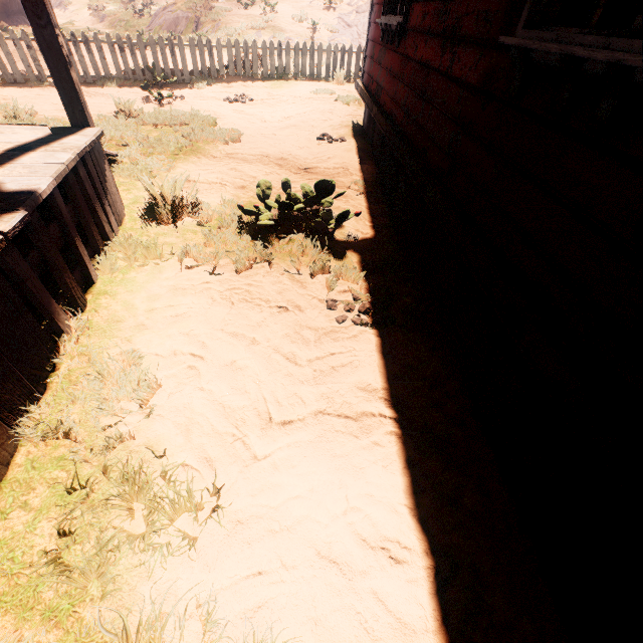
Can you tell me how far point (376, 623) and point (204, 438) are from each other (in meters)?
1.21

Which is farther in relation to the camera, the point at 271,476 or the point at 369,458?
the point at 369,458

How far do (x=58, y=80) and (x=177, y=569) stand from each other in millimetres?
3858

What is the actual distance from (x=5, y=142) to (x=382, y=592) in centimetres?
403

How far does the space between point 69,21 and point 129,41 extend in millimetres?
22271

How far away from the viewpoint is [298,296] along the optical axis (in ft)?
9.39

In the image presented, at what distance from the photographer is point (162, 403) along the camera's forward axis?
2.01m

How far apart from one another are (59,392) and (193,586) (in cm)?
142

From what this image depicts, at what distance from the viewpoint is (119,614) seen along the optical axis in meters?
1.22

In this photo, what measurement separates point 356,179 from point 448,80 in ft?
8.20

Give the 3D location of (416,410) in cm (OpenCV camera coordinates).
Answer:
(63, 59, 213)

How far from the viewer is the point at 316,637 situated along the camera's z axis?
4.35 feet

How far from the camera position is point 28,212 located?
1.90 meters

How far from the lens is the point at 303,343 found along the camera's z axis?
8.21 feet

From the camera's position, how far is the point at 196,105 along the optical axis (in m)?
7.71

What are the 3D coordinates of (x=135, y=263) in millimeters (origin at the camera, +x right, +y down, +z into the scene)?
(-1757, -545, 3031)

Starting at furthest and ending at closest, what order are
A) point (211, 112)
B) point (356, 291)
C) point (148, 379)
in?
point (211, 112)
point (356, 291)
point (148, 379)

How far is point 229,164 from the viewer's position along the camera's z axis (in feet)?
16.5

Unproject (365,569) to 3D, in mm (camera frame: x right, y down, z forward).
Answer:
(204, 1158, 1504)

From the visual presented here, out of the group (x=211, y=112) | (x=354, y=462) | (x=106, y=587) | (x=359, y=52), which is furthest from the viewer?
(x=359, y=52)

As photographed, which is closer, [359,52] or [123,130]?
[123,130]

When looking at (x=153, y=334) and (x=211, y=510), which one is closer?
(x=211, y=510)

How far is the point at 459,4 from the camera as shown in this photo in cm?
231
